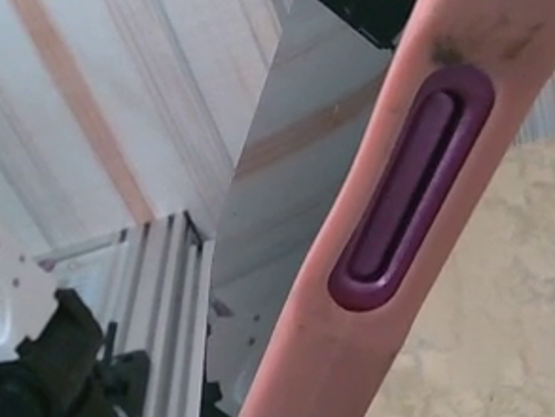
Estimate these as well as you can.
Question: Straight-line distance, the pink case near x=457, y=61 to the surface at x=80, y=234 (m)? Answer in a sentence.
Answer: Measured in 3D, the distance from the pink case near x=457, y=61 to the surface at x=80, y=234 is 0.829 m.

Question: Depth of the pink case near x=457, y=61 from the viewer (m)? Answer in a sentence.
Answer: The distance from the camera to the pink case near x=457, y=61 is 0.064 m.

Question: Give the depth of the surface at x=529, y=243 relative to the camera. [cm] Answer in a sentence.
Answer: The surface at x=529, y=243 has a depth from the camera of 60.6 cm.

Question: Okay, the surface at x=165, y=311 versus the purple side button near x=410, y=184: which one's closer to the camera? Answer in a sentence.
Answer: Of the surface at x=165, y=311 and the purple side button near x=410, y=184, the shallower in depth is the purple side button near x=410, y=184.

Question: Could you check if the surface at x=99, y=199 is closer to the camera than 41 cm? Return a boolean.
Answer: False

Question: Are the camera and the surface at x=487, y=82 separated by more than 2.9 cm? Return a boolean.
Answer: True

